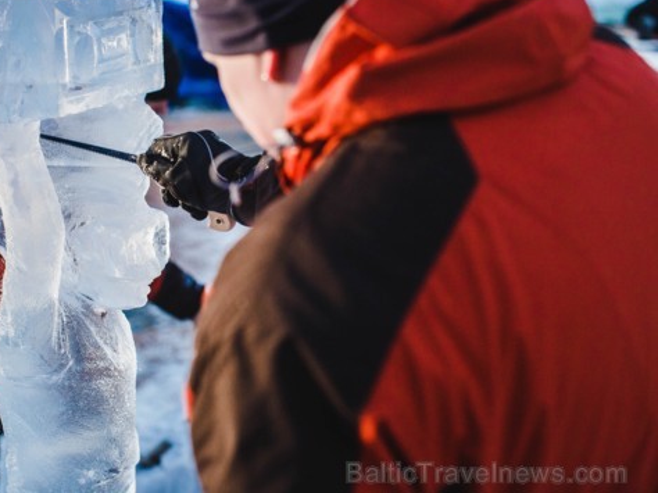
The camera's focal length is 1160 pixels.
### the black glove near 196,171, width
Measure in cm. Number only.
10

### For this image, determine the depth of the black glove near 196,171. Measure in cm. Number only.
139

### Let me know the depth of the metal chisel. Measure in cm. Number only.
138

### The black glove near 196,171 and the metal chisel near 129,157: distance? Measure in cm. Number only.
8

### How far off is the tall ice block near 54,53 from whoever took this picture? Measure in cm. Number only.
124

